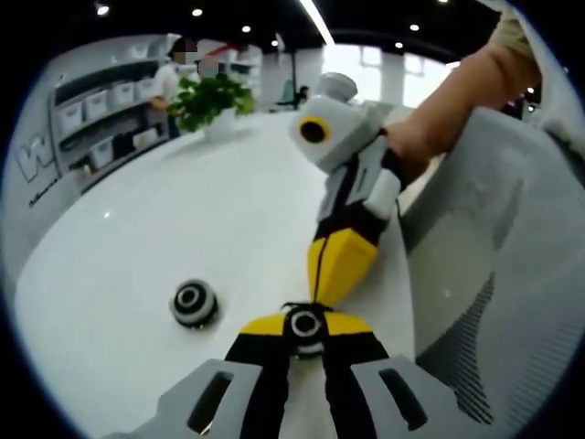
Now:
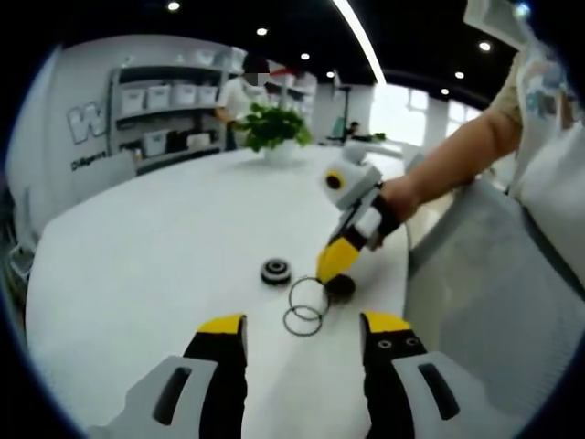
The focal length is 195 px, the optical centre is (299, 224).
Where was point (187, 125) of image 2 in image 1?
[132, 125]
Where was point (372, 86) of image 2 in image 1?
[321, 48]
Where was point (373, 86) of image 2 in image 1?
[322, 48]
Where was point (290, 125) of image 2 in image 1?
[225, 92]
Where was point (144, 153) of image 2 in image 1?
[93, 166]
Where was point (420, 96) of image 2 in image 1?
[372, 52]
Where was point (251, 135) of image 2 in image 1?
[186, 114]
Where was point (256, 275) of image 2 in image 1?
[174, 309]
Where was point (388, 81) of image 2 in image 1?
[336, 41]
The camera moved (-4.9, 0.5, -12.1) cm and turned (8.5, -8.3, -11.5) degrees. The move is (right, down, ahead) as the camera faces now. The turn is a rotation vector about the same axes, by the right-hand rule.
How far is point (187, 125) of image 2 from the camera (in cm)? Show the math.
In image 1: (132, 125)
Lens distortion: too large to triangulate
Depth by eye ~ 205.9 cm
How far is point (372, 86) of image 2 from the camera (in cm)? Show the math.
In image 1: (321, 48)
Lens distortion: too large to triangulate
Depth by eye ~ 371.5 cm
